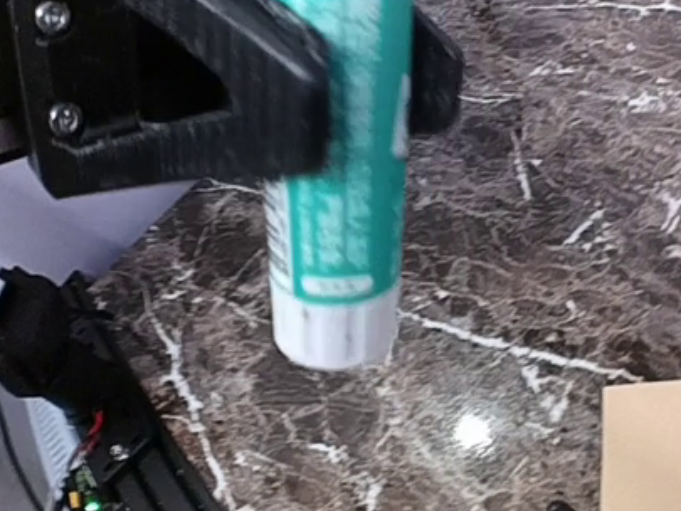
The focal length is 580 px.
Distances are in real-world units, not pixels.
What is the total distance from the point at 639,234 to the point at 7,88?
37.9 centimetres

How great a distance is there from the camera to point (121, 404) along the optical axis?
18.43 inches

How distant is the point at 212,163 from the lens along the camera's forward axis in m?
0.08

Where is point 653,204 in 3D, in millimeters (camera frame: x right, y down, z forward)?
(224, -36, 371)

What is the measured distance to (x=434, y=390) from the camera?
0.36 meters

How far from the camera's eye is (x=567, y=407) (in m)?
0.32

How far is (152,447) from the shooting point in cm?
43.0

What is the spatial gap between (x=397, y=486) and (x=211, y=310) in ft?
0.81

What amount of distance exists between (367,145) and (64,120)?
2.53 inches

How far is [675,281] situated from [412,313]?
0.18m

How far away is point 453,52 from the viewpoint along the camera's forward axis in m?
0.08

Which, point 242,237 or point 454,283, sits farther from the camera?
point 242,237

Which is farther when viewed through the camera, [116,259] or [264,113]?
[116,259]

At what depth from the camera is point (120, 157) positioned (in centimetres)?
9.5

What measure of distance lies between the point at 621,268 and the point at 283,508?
0.901 ft

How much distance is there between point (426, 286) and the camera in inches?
16.50

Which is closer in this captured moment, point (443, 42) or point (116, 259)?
point (443, 42)

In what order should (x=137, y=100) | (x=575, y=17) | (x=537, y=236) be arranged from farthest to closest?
(x=575, y=17) → (x=537, y=236) → (x=137, y=100)

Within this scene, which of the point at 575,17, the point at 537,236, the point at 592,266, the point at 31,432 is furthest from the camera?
the point at 575,17

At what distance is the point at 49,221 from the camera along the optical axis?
62.2 centimetres

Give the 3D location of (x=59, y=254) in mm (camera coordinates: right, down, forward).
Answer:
(-340, 0, 644)

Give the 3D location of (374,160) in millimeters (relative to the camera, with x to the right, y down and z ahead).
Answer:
(5, -14, 81)
